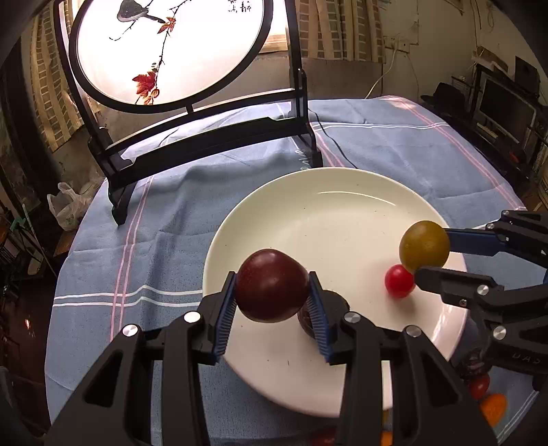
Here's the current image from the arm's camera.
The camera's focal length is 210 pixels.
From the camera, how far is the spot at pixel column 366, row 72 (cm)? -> 76.6 centimetres.
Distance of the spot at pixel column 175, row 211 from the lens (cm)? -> 26.6 centimetres.
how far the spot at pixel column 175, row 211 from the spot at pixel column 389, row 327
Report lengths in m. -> 0.284 metres.
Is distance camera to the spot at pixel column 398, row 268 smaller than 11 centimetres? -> No.
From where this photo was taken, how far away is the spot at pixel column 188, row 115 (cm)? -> 26.8 centimetres.
